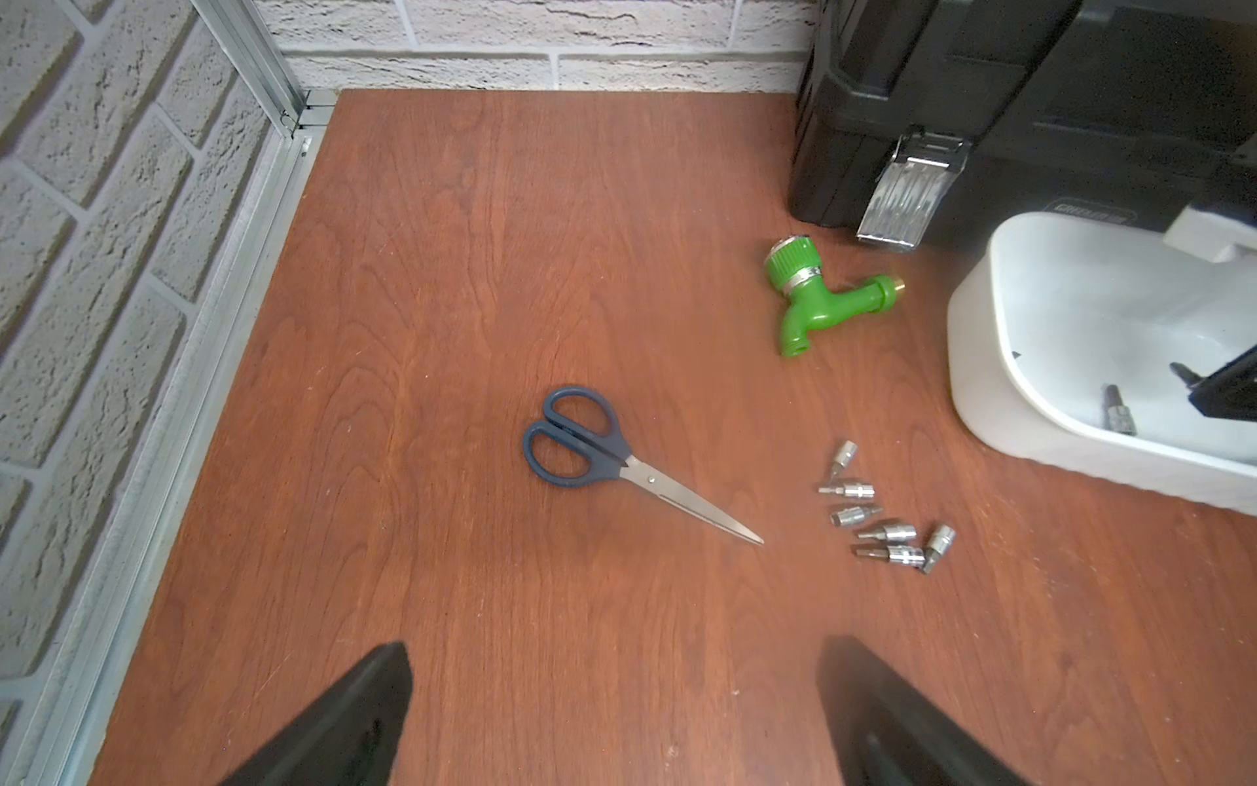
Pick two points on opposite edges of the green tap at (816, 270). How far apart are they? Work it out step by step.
True size: about 7.0 cm
Edge pixels: (799, 235), (843, 321)
Size in the image = sqrt((843 - 799)^2 + (321 - 235)^2) = 97 px
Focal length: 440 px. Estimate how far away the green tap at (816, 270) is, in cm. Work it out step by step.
Depth = focal length * true size / size in the image = 440 * 7.0 / 97 = 31.8 cm
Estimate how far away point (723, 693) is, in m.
0.250
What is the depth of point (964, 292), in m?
0.324
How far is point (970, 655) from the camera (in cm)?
26.1
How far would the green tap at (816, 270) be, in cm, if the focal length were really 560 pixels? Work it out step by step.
Depth = focal length * true size / size in the image = 560 * 7.0 / 97 = 40.4 cm
